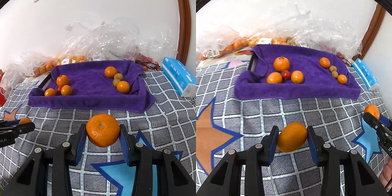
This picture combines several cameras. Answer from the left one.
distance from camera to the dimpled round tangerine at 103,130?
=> 9.7cm
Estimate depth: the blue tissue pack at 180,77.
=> 19.9cm
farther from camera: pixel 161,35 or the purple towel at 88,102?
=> pixel 161,35
